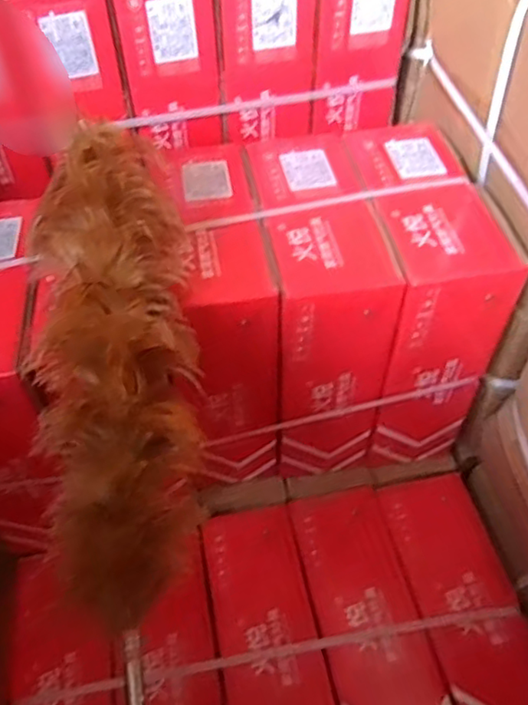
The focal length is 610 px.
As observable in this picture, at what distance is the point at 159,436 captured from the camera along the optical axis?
1.686 ft

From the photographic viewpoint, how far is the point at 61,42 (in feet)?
2.54

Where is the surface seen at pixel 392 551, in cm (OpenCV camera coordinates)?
(18.4, 28.7, 89.5)

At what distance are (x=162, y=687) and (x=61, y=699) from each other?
134mm

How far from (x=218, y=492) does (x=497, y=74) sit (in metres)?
0.69

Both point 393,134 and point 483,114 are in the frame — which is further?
point 393,134

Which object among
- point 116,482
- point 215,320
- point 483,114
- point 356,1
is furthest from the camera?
point 356,1

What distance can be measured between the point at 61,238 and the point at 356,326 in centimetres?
34.1

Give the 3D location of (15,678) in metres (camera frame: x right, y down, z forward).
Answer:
(-0.326, 0.427, 0.777)

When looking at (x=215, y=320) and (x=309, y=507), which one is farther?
(x=309, y=507)

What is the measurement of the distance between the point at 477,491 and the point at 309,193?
549mm

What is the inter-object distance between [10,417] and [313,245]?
39.7cm

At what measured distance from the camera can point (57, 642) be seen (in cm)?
80.4

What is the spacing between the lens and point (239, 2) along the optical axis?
2.644 feet

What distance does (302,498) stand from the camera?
0.96 meters

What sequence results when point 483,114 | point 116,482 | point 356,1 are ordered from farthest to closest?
point 356,1, point 483,114, point 116,482

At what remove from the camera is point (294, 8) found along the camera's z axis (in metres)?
0.83

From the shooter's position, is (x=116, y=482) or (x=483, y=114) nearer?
(x=116, y=482)

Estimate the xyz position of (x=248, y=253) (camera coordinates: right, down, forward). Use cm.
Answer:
(-1.9, -11.5, 70.9)

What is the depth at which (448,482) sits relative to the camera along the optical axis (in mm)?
966

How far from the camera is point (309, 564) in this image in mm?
887

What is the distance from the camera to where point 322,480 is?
38.38 inches

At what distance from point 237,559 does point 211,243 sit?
18.33 inches
